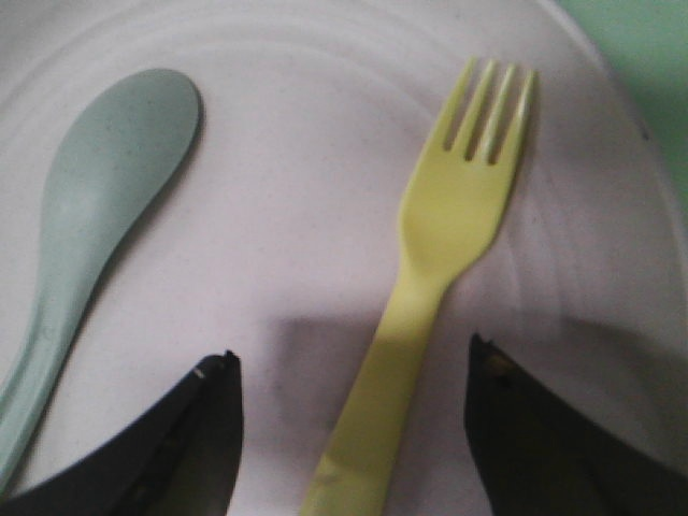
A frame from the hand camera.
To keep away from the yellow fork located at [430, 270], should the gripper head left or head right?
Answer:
left
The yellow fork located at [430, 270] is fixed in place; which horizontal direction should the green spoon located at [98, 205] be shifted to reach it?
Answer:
right
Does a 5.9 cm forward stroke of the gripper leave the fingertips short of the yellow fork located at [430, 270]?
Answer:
No.
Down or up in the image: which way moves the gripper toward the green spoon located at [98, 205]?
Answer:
up
